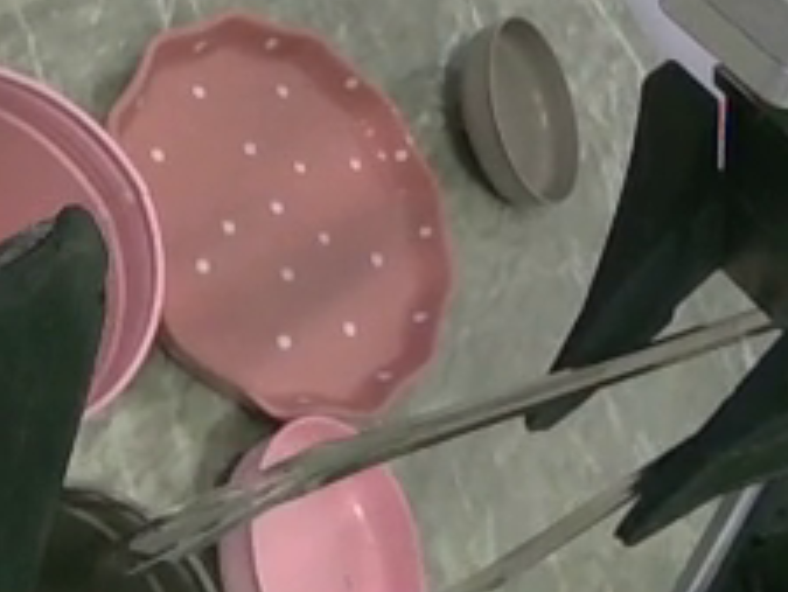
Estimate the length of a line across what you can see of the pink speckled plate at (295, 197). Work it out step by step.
Physical size ≈ 19.1 cm
Edges: (237, 17), (340, 414)
Size in pixels = sqrt((340 - 237)^2 + (414 - 17)^2) = 410 px
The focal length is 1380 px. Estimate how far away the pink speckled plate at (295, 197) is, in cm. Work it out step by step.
Distance = focal length * physical size / size in pixels = 1380 * 19.1 / 410 = 64.3 cm
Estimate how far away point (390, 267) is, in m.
0.68
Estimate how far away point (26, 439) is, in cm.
12.9
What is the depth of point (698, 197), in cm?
37.3
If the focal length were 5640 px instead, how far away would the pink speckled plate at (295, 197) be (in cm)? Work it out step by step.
Distance = focal length * physical size / size in pixels = 5640 * 19.1 / 410 = 262.7 cm
